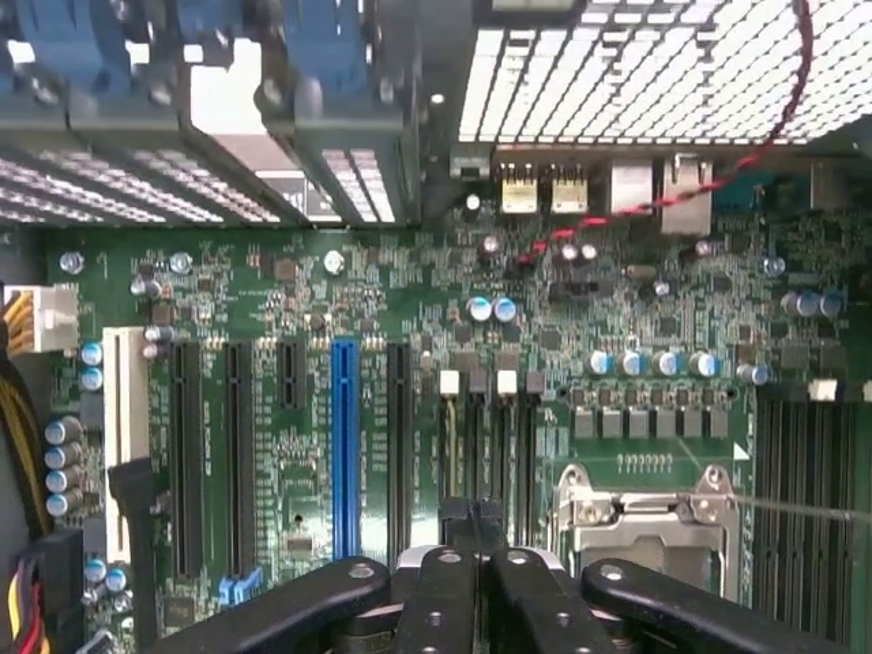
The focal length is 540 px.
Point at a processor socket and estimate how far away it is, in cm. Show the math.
Pixel: (654, 525)
Edges: (553, 530), (739, 532)
Size in pixels = sqrt((739 - 553)^2 + (532 - 530)^2) = 186 px
True size: about 7.3 cm
Distance from the camera = focal length * true size / size in pixels = 540 * 7.3 / 186 = 21.2 cm
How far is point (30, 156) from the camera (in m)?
0.115
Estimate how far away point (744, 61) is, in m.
0.111
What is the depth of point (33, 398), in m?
0.195
